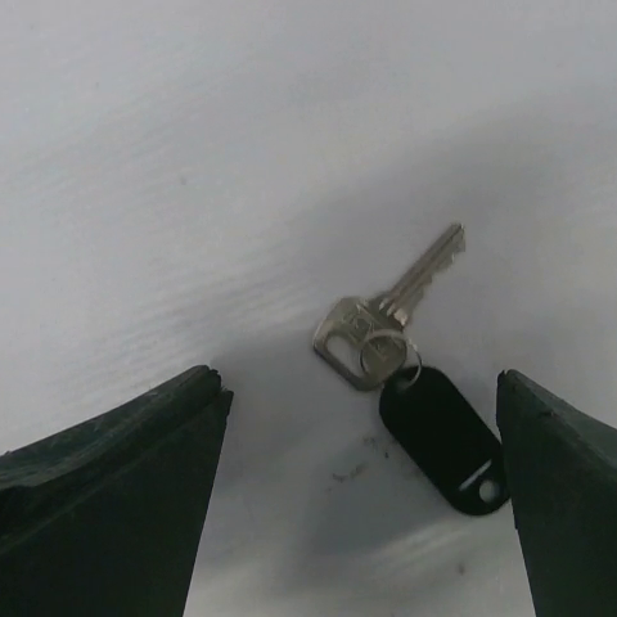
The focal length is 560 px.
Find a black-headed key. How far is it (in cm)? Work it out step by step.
Position in the image: (449, 442)
Endpoints: (396, 376), (499, 505)
Apparent size = √((499 - 396)² + (505 - 376)²) = 165 px
True size ≈ 4.6 cm
Distance = focal length × true size / apparent size = 560 × 4.6 / 165 = 15.6 cm
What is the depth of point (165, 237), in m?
0.146
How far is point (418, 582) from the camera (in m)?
0.153
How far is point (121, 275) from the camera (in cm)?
14.5
